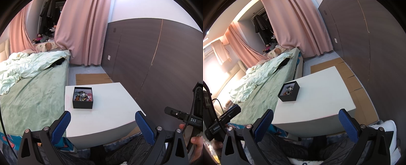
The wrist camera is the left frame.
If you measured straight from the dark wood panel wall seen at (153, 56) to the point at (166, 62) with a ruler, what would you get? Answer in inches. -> It's about 6.3 in.
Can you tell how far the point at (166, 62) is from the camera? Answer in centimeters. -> The camera is 52.7 cm from the point at (166, 62).
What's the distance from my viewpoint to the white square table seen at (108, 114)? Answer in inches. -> The camera is 15.3 in from the white square table seen at (108, 114).
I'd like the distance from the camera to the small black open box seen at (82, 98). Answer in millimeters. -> Approximately 433 mm.
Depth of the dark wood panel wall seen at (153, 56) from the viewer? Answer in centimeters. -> Estimated at 65.8 cm.
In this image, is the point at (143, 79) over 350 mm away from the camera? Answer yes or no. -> Yes.
